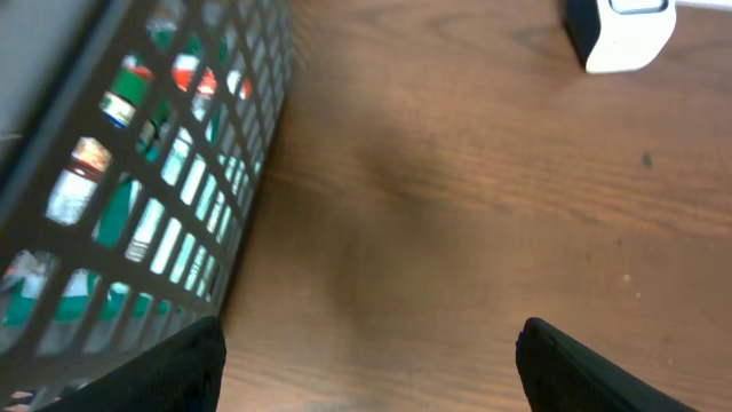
Which sits in front relative to the camera, the spot at pixel x=714, y=174 or the spot at pixel x=156, y=272?
spot at pixel x=156, y=272
Given the spot at pixel x=413, y=120 and the spot at pixel x=312, y=271, return the one farther from the camera.
spot at pixel x=413, y=120
How much distance separates the camera from the spot at pixel x=535, y=287? [inches] Just the number.
13.5
which one is more distant the spot at pixel x=679, y=379 or the spot at pixel x=403, y=22
spot at pixel x=403, y=22
Compute the norm of the vector from the spot at pixel x=312, y=271 to the spot at pixel x=156, y=272. [inches] Just the number.
6.9
I need the actual distance from the spot at pixel x=413, y=120 to the spot at pixel x=403, y=22, not the on-screen one. [inches] Just the number.
6.0
how far between the spot at pixel x=535, y=287 and the spot at pixel x=679, y=379
[inches] Just the number.
5.4
